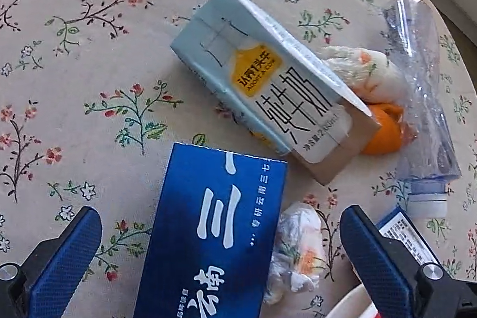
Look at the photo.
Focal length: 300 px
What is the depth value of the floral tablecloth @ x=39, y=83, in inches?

6.4 inches.

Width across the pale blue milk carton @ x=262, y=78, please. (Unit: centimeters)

Probably around 5.5 centimeters.

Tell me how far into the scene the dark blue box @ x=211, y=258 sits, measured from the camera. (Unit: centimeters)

Depth: 12.1 centimeters.

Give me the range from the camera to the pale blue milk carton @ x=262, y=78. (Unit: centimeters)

About 15.9 centimeters.

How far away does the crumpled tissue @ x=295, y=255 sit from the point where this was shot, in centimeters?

14.0 centimeters or so.

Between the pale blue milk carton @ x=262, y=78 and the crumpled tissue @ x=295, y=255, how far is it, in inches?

It's about 3.8 inches.

